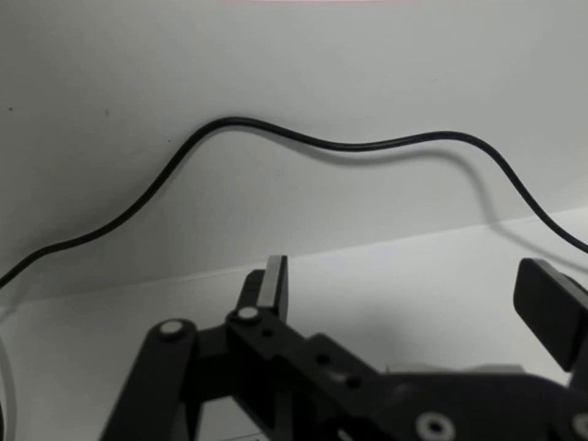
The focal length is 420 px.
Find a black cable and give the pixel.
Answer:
(354, 147)

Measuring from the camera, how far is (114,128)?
12.43 inches

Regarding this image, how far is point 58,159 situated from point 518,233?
0.435 meters

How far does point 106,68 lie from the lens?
0.943 ft

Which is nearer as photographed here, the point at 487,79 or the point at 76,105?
the point at 76,105

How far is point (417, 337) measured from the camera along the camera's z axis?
35.8 cm

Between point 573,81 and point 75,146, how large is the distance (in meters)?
0.407

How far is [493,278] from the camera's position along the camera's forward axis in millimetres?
396

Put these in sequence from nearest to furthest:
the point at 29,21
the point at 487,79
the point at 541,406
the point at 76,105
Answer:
the point at 541,406, the point at 29,21, the point at 76,105, the point at 487,79

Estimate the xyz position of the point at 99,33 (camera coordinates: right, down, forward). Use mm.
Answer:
(-122, -118, 273)

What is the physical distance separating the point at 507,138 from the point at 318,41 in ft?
0.661

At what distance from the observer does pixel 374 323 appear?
1.222 ft

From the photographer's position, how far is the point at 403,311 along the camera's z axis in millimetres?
379

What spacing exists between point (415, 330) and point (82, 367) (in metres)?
0.288

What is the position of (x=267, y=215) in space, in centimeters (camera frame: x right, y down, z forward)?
(-2.4, -0.5, 39.3)

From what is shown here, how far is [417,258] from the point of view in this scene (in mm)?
423

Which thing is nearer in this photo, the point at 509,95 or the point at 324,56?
the point at 324,56

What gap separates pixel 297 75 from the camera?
308 mm
